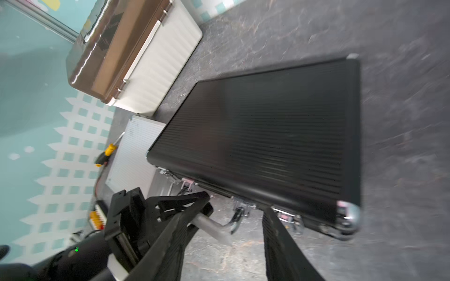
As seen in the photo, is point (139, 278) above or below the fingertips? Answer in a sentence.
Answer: Point (139, 278) appears below the fingertips in the photo.
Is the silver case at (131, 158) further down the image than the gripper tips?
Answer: No.
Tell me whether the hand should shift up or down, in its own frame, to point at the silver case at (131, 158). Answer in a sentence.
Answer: The gripper should go down.
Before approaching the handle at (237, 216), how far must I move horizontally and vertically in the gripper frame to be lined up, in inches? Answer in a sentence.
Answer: It's 0.6 inches to the right and 2.5 inches down.
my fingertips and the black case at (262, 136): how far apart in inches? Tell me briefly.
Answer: Roughly 4.9 inches.
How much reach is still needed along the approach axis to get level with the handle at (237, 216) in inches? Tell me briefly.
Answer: About 2.2 inches along the axis.
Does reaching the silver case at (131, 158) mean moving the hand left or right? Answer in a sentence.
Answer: That's left.
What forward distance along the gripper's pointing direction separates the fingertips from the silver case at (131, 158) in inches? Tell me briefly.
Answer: 11.5 inches more.
